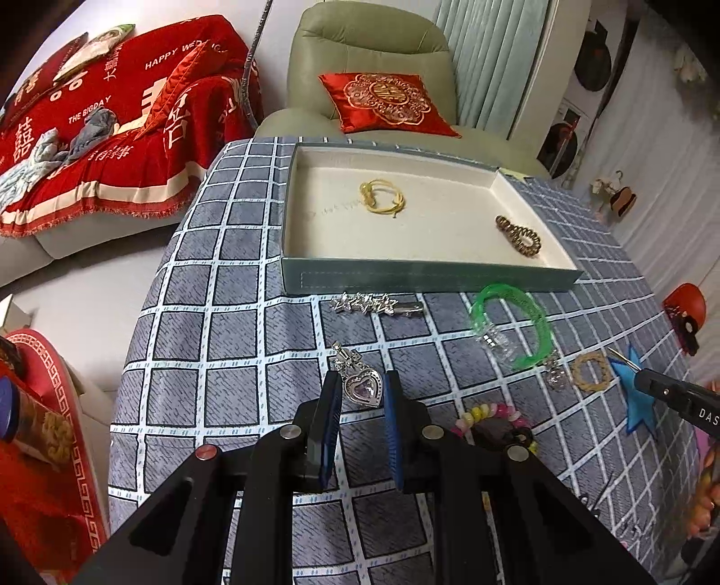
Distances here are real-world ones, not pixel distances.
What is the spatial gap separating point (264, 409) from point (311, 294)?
86mm

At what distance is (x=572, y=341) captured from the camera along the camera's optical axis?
20.7 centimetres

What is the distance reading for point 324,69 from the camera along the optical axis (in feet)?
2.573

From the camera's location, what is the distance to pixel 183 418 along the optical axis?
0.416 feet

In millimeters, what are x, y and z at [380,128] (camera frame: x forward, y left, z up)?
(727, -52, 555)

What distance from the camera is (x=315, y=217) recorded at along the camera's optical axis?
0.797 feet

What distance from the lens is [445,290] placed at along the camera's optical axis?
0.213 metres

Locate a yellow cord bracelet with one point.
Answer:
[381, 196]

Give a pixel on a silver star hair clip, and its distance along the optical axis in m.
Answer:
(378, 305), 0.191 m

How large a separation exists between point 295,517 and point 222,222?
236mm

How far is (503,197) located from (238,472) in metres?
0.417

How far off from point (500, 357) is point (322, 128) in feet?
2.237

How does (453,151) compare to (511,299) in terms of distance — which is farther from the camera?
(453,151)

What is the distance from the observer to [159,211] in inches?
25.56

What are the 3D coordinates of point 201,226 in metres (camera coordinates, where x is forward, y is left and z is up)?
(0.213, 0.146, 0.074)

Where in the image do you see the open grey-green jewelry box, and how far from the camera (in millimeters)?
(428,277), 194 millimeters

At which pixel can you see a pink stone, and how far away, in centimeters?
[362,388], 15.6 centimeters

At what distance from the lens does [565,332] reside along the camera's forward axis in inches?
8.31

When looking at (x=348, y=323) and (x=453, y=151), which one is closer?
(x=348, y=323)

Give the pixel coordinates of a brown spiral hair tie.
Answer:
[520,236]

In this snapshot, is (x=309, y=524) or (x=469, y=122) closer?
(x=309, y=524)

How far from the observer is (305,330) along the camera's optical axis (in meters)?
0.176
